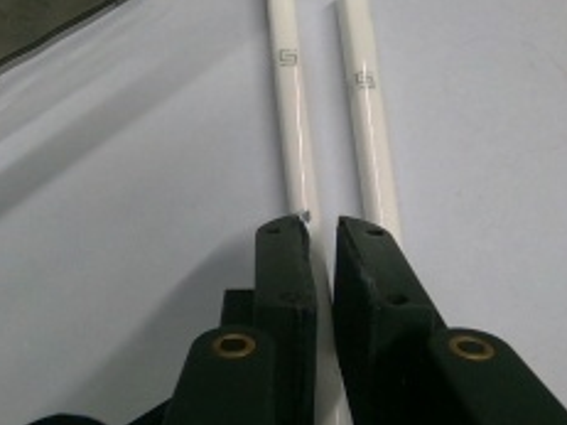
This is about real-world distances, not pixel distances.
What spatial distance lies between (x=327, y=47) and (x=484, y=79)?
0.146 ft

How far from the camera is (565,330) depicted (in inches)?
4.77

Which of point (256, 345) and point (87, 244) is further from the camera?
point (87, 244)

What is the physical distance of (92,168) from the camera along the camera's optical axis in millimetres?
122

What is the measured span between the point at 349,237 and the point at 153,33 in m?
0.084

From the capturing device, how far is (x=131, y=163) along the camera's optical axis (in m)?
0.124

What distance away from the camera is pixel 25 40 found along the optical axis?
12.8cm

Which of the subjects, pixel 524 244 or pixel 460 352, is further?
pixel 524 244

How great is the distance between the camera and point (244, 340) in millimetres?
70

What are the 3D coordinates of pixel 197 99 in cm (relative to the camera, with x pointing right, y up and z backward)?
(-2.1, 2.8, -13.4)

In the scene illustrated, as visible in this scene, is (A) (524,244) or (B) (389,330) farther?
(A) (524,244)

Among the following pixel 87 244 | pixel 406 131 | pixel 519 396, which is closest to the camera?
pixel 519 396

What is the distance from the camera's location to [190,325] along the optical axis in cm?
11.0

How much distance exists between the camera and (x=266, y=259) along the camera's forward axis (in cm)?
8.4

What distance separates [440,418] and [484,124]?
0.318 ft

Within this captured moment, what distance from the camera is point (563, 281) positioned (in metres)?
0.126

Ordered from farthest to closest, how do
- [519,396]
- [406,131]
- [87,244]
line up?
[406,131] → [87,244] → [519,396]

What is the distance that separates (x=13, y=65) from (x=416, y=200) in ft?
0.340

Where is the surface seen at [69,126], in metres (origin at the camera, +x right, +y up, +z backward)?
(-0.050, 0.020, -0.125)

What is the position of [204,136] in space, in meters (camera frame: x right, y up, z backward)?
(-0.019, 0.018, -0.129)

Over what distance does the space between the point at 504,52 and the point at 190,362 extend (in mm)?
132

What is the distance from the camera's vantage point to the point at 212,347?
0.069 metres

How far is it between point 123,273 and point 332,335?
0.153ft
